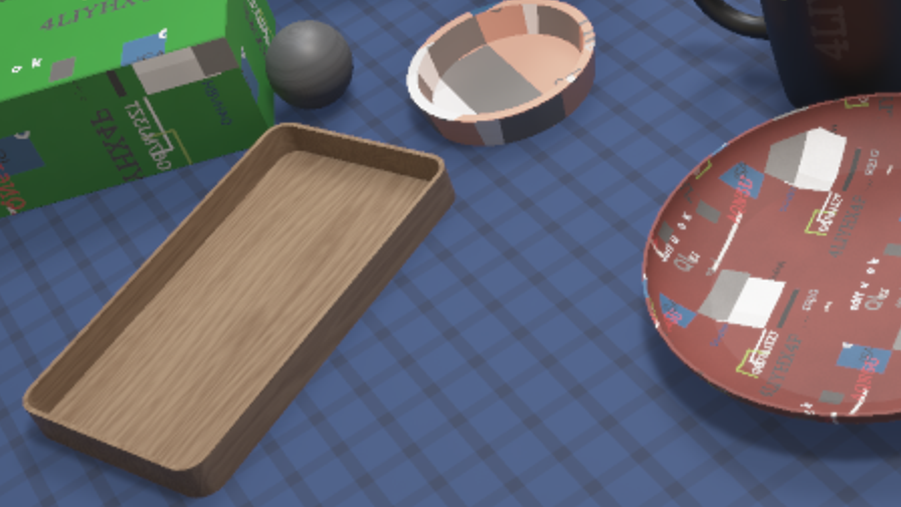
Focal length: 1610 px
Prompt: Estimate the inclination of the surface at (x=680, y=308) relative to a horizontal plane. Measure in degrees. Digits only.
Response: 33

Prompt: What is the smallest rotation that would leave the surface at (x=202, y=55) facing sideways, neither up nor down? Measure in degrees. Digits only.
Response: 1

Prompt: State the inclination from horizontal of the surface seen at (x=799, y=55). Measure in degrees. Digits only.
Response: 87

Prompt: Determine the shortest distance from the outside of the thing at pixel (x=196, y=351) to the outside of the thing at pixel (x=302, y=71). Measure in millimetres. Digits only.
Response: 17

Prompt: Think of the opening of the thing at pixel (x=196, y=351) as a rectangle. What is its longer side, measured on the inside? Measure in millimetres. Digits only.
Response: 184

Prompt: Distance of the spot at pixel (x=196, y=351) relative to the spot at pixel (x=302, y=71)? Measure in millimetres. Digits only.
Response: 154

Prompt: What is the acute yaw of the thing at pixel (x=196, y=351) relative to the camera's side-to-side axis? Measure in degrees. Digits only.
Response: 56

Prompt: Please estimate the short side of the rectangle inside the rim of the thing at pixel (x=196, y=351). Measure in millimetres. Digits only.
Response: 101

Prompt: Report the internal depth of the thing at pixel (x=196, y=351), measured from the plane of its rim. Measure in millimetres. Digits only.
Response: 16

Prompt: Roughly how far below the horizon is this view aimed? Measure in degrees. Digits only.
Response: 41

